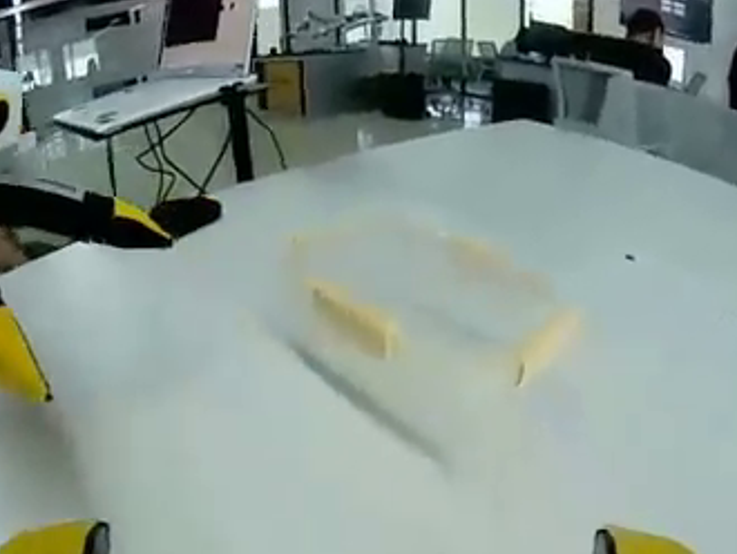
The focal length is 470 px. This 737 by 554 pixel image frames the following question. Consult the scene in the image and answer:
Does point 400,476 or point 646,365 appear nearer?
point 400,476

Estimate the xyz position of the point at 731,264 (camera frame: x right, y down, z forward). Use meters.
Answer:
(0.445, -0.022, 0.451)

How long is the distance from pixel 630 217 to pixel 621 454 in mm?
418

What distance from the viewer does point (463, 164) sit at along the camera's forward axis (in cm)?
73.1

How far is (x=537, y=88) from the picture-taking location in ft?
12.283

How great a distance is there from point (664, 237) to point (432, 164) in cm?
37.0

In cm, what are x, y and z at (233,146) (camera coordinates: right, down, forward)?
(-26.4, -26.2, 88.1)

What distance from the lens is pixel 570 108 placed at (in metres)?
2.027

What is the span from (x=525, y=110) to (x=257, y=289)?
4.101m

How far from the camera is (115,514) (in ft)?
0.674

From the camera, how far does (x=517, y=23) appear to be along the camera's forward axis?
4.891 m

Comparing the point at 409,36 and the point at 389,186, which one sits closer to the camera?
the point at 389,186

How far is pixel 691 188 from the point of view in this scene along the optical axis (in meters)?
0.705

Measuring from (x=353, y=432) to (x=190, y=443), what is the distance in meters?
0.099

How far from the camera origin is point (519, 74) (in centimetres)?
398.9

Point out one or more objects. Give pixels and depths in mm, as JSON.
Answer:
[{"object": "laptop", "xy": [215, 1], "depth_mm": 663}, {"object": "yellow latch", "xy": [360, 322], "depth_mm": 249}]

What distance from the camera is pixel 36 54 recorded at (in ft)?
12.435

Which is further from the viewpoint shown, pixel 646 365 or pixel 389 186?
pixel 389 186
